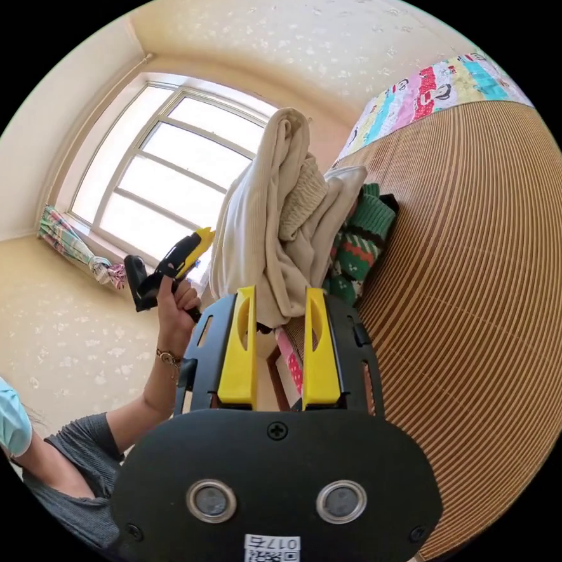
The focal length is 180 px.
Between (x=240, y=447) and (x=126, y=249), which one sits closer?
(x=240, y=447)

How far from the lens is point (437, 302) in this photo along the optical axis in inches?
7.25

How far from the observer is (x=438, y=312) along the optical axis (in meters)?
0.178

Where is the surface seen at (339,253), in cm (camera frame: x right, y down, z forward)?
(10.2, -5.0, 30.2)

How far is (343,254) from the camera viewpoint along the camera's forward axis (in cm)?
29.6

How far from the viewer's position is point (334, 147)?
49.82 inches

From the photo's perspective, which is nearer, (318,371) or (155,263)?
(318,371)

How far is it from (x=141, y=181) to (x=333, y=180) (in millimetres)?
1913

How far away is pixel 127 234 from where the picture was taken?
1324 mm

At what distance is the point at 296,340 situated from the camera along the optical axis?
44.7 cm

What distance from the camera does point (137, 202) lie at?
129.4 centimetres

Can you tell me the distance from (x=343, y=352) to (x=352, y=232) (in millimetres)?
274

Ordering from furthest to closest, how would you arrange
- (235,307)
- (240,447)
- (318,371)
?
(235,307)
(318,371)
(240,447)

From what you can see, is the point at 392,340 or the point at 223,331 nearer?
the point at 223,331

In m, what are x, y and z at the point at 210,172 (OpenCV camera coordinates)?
(-0.623, -0.982, 1.369)

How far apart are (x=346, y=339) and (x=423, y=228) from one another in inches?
12.17

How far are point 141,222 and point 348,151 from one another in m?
1.774

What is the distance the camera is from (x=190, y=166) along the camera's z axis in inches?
52.09

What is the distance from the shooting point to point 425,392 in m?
0.142

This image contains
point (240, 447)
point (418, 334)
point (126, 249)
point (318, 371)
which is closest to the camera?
point (240, 447)

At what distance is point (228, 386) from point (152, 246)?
1.812 metres

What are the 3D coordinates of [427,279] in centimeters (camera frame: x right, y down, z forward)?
(21.8, -0.7, 21.4)

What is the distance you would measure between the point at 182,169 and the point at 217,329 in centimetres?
182.9
